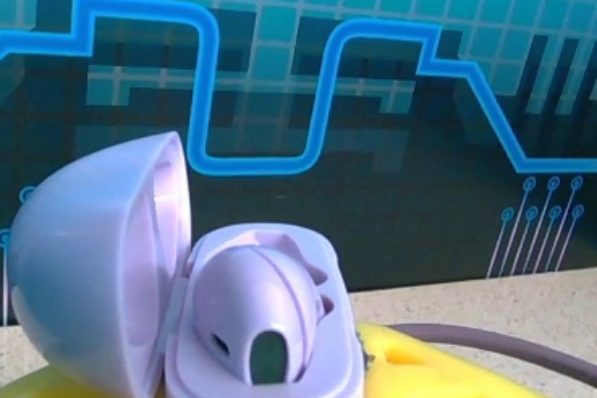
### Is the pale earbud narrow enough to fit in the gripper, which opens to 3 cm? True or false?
true

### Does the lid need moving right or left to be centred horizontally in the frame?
right

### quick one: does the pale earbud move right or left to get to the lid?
left

